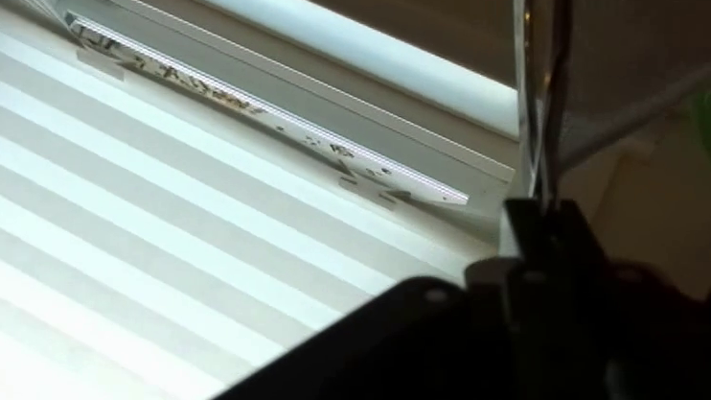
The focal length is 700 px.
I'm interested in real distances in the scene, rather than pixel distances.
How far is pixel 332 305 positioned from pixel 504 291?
597 mm

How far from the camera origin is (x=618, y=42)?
0.495 feet

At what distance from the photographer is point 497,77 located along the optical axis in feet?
2.232

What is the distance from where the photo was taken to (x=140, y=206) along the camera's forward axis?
745mm

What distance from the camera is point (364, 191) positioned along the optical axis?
0.732 meters

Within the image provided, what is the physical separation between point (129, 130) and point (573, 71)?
0.684 meters

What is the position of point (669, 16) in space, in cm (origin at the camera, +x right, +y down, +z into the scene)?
(7.1, -4.1, 15.3)

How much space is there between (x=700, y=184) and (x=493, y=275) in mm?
618

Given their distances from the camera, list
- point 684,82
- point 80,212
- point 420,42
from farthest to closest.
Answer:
point 80,212 → point 420,42 → point 684,82

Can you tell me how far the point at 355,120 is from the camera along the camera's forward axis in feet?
2.732

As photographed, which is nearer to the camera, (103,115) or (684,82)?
(684,82)

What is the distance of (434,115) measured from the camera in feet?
2.601

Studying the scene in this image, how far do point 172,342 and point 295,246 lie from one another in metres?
0.149

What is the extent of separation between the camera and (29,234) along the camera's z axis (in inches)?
29.12

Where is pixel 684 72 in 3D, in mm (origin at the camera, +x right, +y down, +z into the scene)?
(73, -28, 150)

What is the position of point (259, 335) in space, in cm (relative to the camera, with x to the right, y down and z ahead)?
(-9.3, 13.2, 70.6)

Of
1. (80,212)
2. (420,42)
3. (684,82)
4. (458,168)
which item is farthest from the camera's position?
(458,168)

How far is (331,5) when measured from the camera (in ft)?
2.360

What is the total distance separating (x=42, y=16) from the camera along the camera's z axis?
81.8 cm

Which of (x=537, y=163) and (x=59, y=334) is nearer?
(x=537, y=163)

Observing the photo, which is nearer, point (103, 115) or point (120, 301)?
point (120, 301)

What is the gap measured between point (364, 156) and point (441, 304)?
2.350 feet
